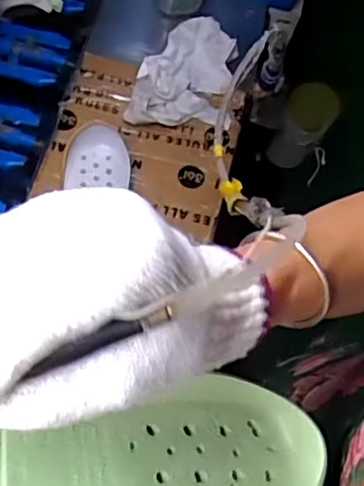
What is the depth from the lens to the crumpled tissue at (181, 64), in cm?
77.7
